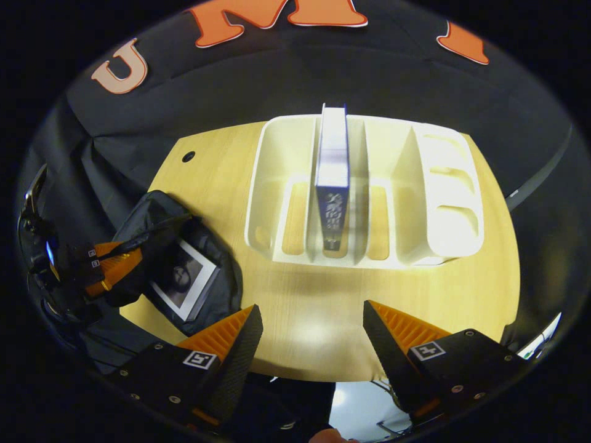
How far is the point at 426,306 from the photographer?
10.95 inches

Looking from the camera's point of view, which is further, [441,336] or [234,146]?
[234,146]

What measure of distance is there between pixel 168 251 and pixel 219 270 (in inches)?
5.72

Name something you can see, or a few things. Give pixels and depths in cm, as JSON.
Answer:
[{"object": "wooden table", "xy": [338, 307], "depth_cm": 31.7}, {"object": "schoolbag", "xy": [218, 289], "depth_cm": 34.6}, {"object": "white bookshelf", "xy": [266, 184], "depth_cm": 33.0}, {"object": "black-and-white cover", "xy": [183, 285], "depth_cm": 35.1}]

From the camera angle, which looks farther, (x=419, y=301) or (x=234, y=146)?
(x=234, y=146)

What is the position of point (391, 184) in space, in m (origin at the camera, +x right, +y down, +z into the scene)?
(0.207, -0.092, 0.387)

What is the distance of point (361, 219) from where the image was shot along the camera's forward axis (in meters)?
0.373

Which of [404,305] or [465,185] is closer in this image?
[465,185]

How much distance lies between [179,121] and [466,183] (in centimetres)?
83.0

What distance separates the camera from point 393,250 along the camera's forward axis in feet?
1.098

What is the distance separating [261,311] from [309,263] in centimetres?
14.4

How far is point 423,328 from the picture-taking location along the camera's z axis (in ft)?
0.262

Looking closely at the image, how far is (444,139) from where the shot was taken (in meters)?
0.225

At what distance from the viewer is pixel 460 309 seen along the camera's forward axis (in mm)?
254

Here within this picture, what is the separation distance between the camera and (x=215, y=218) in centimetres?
44.9

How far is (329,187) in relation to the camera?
0.152 m

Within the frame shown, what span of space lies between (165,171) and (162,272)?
44.2 centimetres

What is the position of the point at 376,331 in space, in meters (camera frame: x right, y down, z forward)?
(0.053, 0.082, 0.102)
